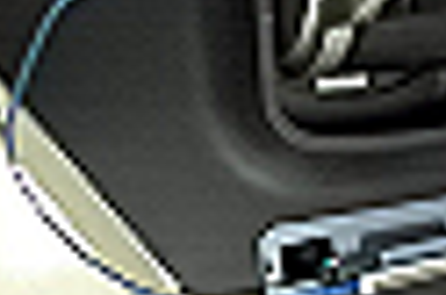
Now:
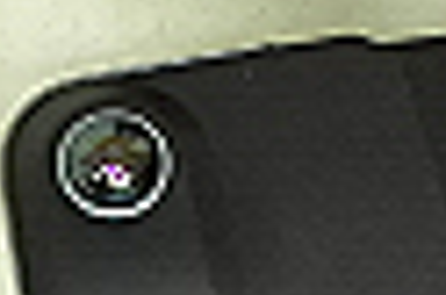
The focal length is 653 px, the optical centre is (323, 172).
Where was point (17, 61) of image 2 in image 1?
out of view
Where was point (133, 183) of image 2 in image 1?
out of view
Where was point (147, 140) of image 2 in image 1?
out of view
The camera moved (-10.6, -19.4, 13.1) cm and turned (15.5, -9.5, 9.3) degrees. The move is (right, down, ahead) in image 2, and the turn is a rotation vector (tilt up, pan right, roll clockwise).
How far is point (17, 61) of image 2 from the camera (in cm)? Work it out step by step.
In image 1: out of view, so can't triangulate
Estimated depth ≈ 60.5 cm
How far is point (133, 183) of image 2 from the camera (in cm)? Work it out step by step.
In image 1: out of view, so can't triangulate
Estimated depth ≈ 31.9 cm
